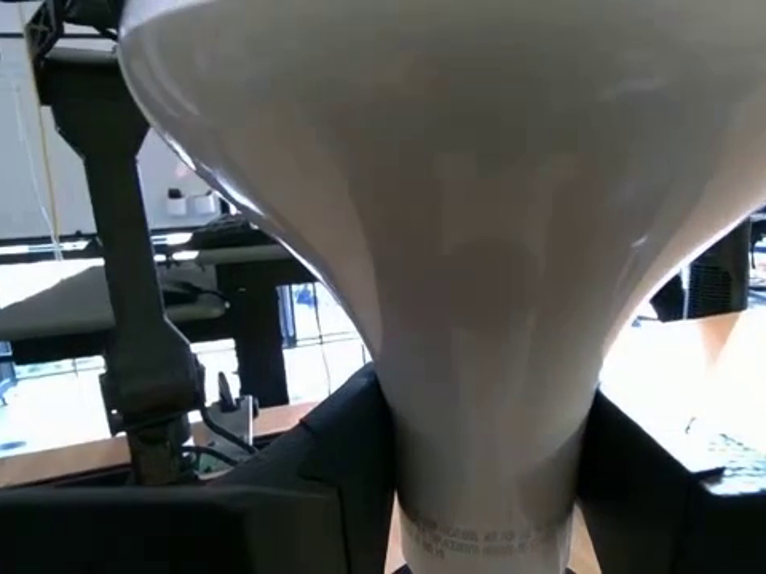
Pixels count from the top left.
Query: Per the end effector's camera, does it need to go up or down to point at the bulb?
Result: Up
